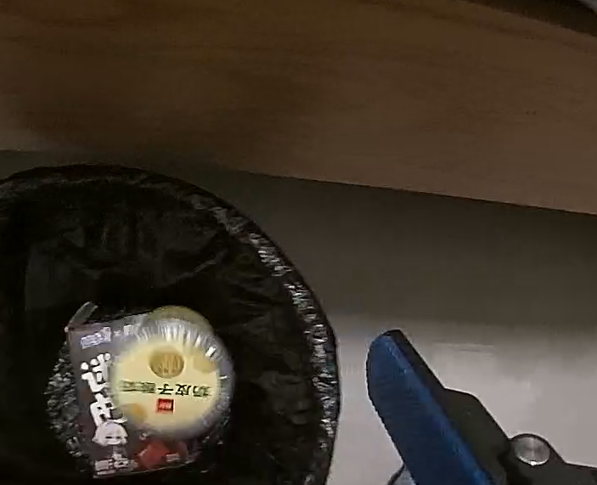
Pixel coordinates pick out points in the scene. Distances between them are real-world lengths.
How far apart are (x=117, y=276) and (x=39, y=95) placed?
0.20m

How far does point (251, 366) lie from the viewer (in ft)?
1.23

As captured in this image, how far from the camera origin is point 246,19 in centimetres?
17.8

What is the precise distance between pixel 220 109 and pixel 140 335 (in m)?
0.20

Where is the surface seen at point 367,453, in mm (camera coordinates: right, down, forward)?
(81, 218, 517)

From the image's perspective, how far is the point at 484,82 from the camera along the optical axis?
0.21 metres

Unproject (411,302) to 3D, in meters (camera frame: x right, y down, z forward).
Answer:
(0.124, 0.065, 0.560)

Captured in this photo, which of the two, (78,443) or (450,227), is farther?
(450,227)

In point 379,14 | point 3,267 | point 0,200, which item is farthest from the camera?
point 3,267

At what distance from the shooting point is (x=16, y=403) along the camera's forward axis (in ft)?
1.26

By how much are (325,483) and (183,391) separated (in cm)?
15.6

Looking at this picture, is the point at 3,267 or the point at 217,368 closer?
the point at 3,267

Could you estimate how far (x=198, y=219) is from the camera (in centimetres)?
30.7

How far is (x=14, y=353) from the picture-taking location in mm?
382

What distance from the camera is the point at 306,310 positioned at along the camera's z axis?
0.29m

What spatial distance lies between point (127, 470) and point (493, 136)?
401 millimetres

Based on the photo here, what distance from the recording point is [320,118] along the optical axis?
247mm

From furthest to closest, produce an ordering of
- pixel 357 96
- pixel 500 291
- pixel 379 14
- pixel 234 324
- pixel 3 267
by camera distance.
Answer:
pixel 500 291 > pixel 234 324 > pixel 3 267 > pixel 357 96 > pixel 379 14

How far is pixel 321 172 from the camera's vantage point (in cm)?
30.5

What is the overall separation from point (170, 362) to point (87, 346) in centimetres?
6.4

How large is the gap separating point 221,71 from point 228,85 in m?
0.01

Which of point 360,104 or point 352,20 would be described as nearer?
point 352,20

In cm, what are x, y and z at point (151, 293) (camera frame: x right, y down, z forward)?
(-11.7, 4.2, 41.1)
